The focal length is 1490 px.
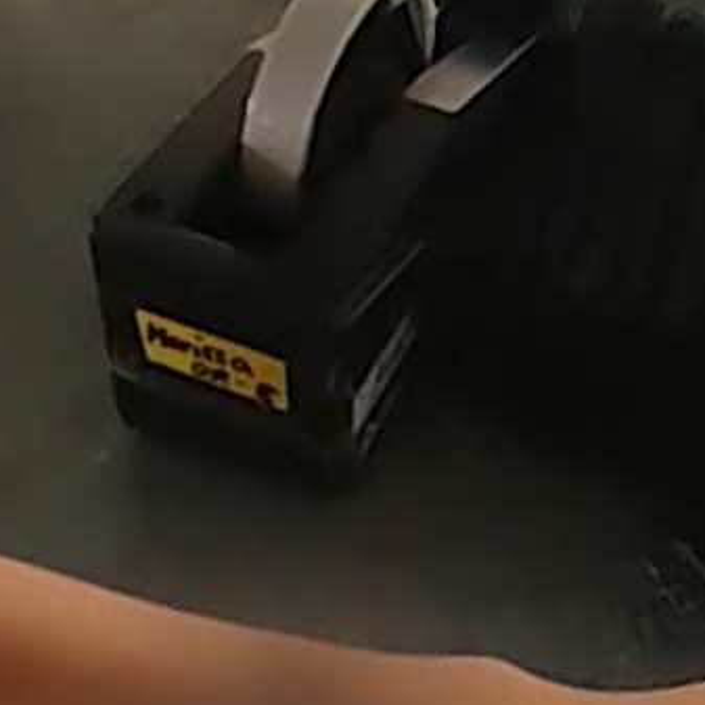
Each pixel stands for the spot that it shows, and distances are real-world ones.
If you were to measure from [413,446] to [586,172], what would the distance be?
0.096 m

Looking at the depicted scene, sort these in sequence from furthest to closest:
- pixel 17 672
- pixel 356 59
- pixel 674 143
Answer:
pixel 674 143 > pixel 356 59 > pixel 17 672

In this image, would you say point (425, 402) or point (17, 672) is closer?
point (17, 672)

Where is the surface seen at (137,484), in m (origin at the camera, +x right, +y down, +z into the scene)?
(-0.065, 0.040, 0.460)

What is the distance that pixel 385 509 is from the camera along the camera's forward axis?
17.73 inches

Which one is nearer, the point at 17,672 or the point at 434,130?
the point at 17,672

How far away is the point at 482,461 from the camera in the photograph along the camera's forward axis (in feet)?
1.468

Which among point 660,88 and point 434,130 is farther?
point 660,88

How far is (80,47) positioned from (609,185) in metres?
0.260

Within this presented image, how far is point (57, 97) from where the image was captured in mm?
580

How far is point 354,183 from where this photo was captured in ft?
1.335

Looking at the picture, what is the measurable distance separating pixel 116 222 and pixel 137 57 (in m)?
0.224

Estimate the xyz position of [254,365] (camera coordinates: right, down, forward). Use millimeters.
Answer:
(-26, 3, 400)

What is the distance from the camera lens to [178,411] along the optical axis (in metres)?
0.430

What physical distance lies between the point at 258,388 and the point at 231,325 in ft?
0.076

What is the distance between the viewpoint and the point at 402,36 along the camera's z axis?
0.429 meters

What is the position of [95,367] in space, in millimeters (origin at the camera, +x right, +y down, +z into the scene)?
(-78, 4, 455)

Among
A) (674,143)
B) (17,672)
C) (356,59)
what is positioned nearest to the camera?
(17,672)

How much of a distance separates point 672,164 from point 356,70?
10.7cm

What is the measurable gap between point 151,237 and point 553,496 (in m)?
0.147

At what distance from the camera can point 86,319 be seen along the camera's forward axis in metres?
0.456

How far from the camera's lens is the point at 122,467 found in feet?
1.504

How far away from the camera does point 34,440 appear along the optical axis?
0.467 metres
